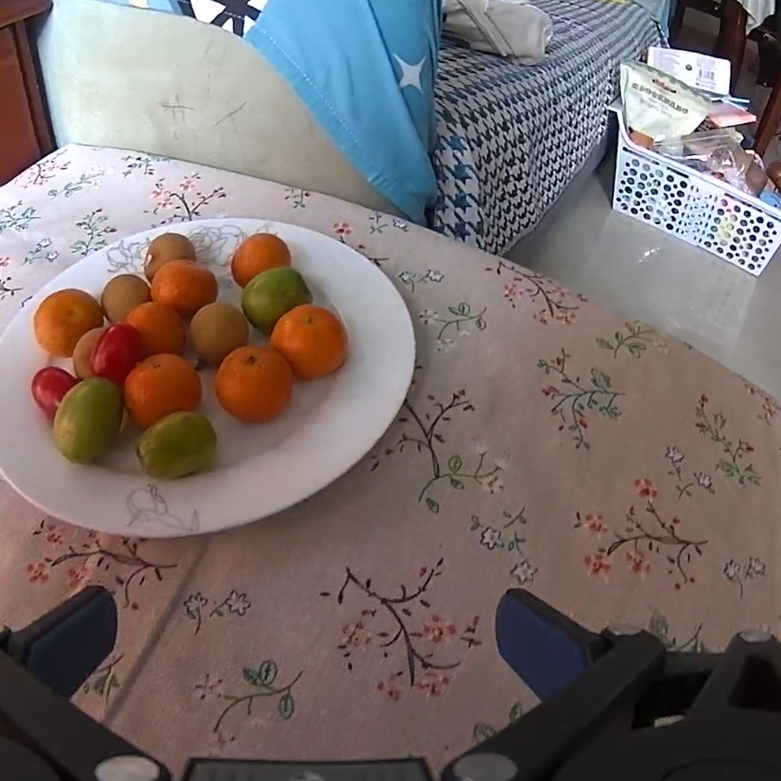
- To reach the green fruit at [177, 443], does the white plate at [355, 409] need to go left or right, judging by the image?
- left
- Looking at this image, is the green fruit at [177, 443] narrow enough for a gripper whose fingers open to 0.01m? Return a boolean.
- false
